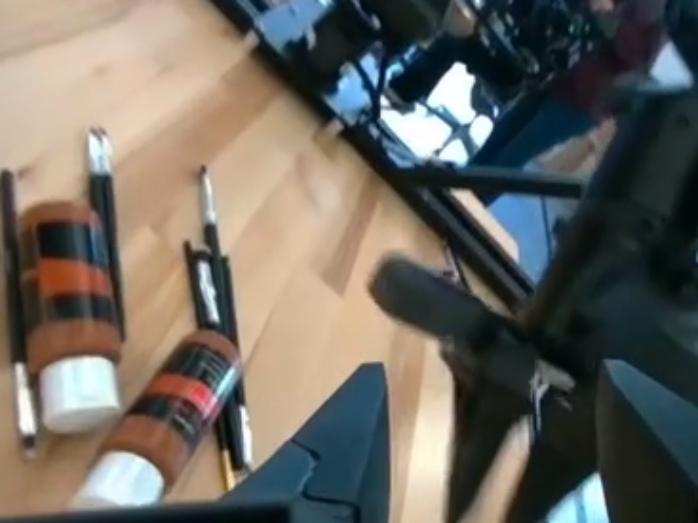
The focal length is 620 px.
Operator: Determine whether the point at (x=636, y=423) or the point at (x=291, y=350) is closer to the camera.
Robot: point at (x=636, y=423)
Operator: Is the point at (x=33, y=105) more in the foreground than the point at (x=594, y=274)?
Robot: No
Operator: In this photo, does the point at (x=303, y=153) lie less than 30 centimeters from the point the shot was taken from?
Robot: No
Operator: What distance is the point at (x=350, y=221) from the camera at? I need it in cm. Digits only.
Robot: 54.6
Operator: Say the depth of the point at (x=491, y=238). I need it in cm. Digits only.
Robot: 71.7
Operator: What's the length of the vector from the point at (x=33, y=105) to the point at (x=350, y=221)? I need it in cm. Digits only.
Robot: 25.8
